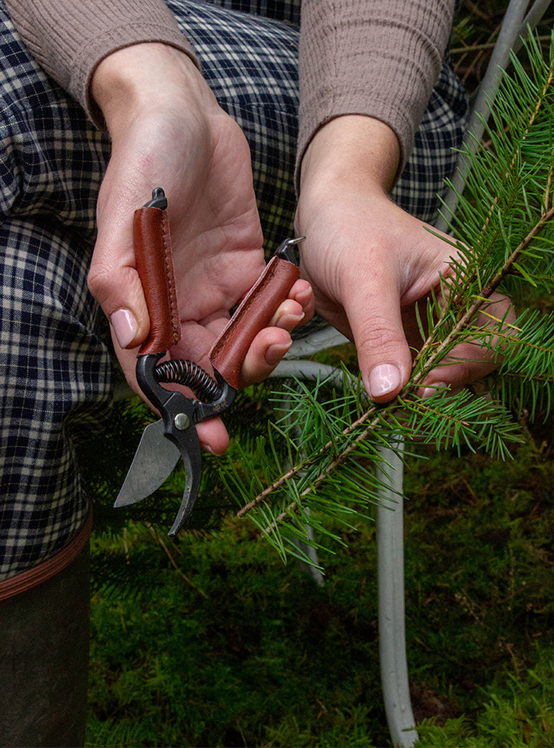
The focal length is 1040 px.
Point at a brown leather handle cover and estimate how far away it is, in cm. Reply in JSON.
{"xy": [156, 278], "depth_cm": 52.3}
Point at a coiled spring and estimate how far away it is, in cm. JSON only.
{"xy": [188, 378], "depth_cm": 52.7}
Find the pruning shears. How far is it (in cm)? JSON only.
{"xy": [190, 373], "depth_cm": 52.6}
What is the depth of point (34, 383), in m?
0.544
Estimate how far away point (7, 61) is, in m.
0.570
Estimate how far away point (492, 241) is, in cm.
45.2
